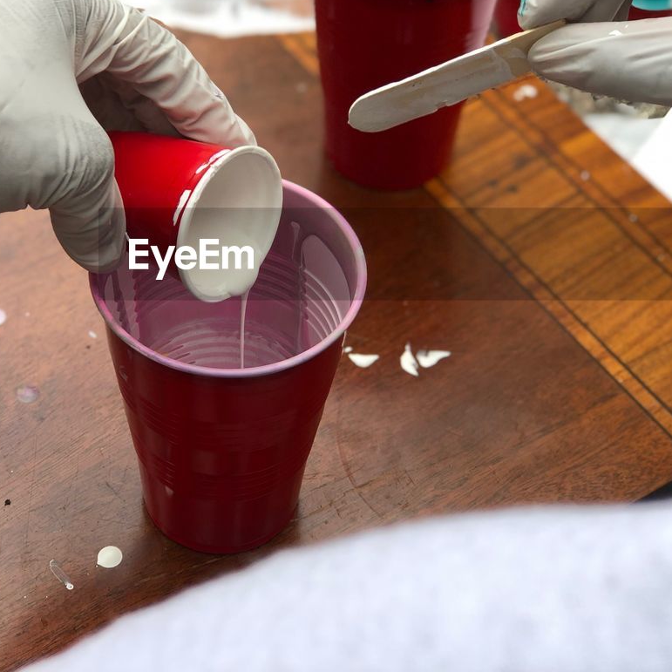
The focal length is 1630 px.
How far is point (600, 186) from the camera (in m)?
0.701
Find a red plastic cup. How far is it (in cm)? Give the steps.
Pixel: (221, 403)
Opposite edges: (171, 537), (308, 193)
Size in pixels = sqrt((308 - 171)^2 + (537 - 193)^2) = 370 px
Actual size: about 12.6 cm
Distance from the camera = focal length * actual size / size in pixels = 1630 * 12.6 / 370 = 55.5 cm
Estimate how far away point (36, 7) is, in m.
0.508
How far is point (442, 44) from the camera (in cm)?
64.8
